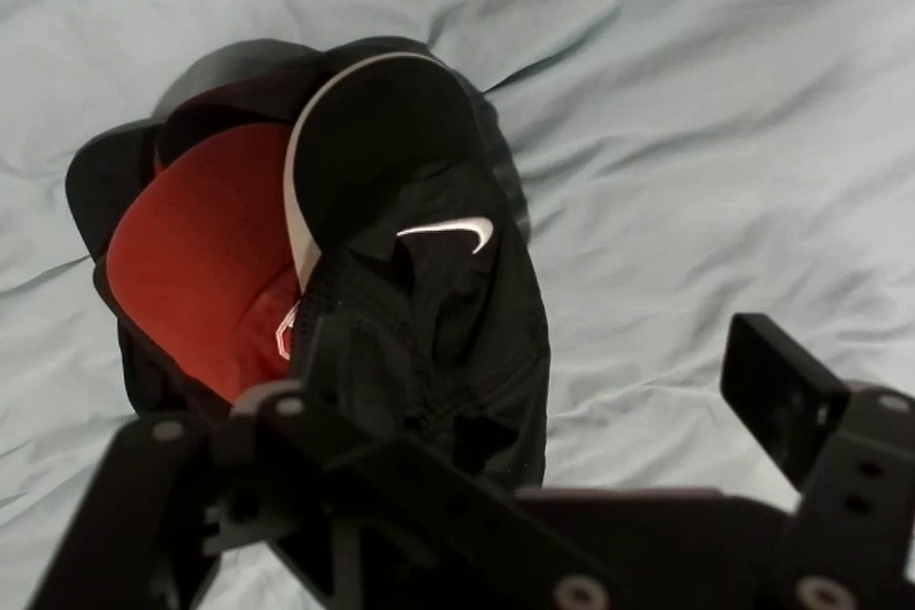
- In a copy of this image mirrored left-to-right, is the maroon baseball cap at (202, 233) to the left or right of the black Nike baseball cap at (423, 299)?
a. right b. left
- a
- To separate the black Nike baseball cap at (423, 299) from the maroon baseball cap at (202, 233) by inserting the gripper between them, on which side of the black Nike baseball cap at (423, 299) does it enter in the image, left or right?
a. left b. right
- a
